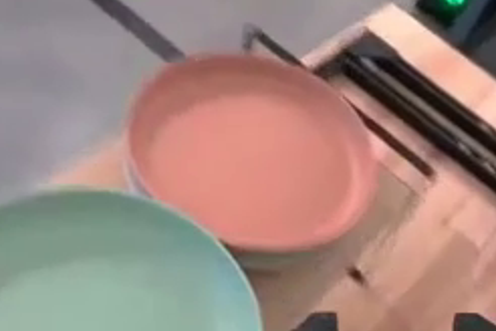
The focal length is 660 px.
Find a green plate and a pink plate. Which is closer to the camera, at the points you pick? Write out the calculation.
Green plate: at (71, 323), depth ≈ 37.9 cm
Pink plate: at (251, 152), depth ≈ 50.3 cm
Comparison: 37.9 < 50.3
Answer: green plate
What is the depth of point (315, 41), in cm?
210.4
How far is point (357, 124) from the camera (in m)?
0.528
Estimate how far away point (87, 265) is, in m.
0.401
